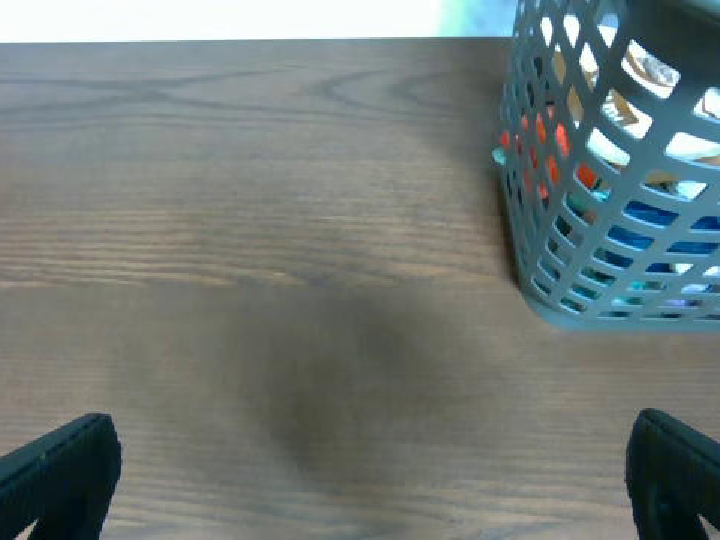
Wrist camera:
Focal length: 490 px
1. Which lies at a shorter distance from the camera: the spot at <671, 468> or the spot at <146, 479>?
The spot at <671, 468>
2. Check: the spot at <573, 21> nearer than 200 millimeters to camera? Write 1 for yes and 0 for no.
0
3. Less than 200 millimeters between the lens and the spot at <59, 92>? Write 1 for yes and 0 for no.
0
4. How much is the distance from the spot at <573, 21> to the spot at <71, 149>?
473 millimeters
5. Has the spot at <347, 264> got more than 700 millimeters of space between it and the camera? Write 1 for yes and 0 for no.
0
6. At what distance from the camera does the spot at <113, 231> appear?
435 millimeters
